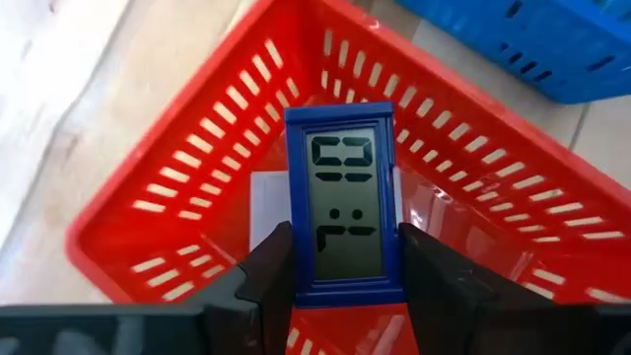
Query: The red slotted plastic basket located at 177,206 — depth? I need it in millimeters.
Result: About 123 mm.
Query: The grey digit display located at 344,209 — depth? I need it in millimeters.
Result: About 99 mm.
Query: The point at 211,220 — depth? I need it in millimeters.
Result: About 143 mm.
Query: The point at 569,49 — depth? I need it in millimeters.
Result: About 115 mm.
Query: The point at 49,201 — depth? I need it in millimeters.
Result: About 154 mm.
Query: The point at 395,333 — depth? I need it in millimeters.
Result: About 136 mm.
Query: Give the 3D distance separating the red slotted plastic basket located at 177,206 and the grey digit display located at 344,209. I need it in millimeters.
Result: About 67 mm.
